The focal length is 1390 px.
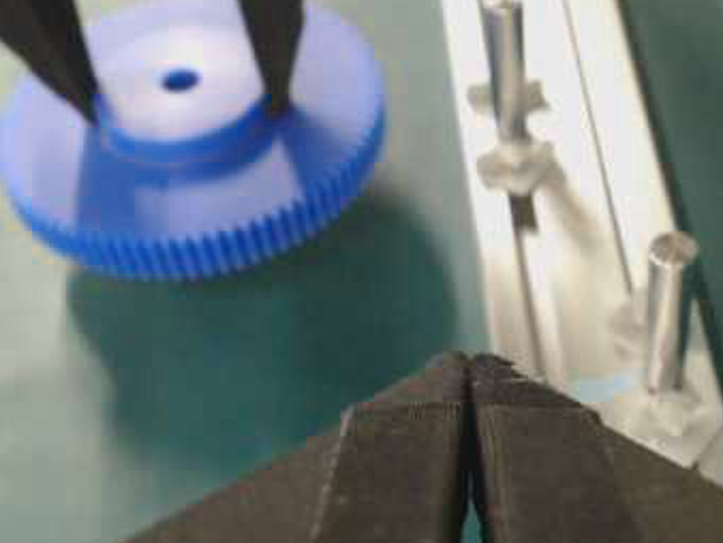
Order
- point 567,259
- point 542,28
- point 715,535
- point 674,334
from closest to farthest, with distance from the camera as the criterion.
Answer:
point 715,535
point 674,334
point 567,259
point 542,28

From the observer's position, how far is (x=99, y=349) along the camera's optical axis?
43.5cm

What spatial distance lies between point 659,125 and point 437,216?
0.084 metres

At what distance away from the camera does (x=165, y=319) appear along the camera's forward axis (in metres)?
0.440

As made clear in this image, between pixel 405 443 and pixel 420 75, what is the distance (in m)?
0.389

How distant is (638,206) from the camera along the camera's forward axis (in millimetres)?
419

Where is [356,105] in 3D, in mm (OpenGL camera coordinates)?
(-1, 48, -410)

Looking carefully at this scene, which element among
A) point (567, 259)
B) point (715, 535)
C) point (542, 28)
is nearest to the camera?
point (715, 535)

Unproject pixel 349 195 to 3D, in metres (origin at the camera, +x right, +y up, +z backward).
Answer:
(-0.003, 0.022, -0.401)

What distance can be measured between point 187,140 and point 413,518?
0.299 m

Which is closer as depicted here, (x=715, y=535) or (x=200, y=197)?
(x=715, y=535)

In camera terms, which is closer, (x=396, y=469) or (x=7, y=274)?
(x=396, y=469)

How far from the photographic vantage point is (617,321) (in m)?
0.384

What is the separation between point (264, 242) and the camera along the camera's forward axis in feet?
1.273

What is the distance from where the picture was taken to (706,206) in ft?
1.443

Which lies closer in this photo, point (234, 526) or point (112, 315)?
point (234, 526)

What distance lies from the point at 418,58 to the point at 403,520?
1.362 ft

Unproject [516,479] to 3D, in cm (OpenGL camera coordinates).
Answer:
(1.3, -1.7, -11.3)

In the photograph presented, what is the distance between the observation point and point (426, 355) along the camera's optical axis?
1.359ft

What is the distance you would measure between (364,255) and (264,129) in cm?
6.0

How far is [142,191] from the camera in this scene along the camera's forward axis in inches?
15.55

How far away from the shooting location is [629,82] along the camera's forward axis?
0.458 metres

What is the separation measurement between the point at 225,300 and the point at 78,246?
0.212 feet
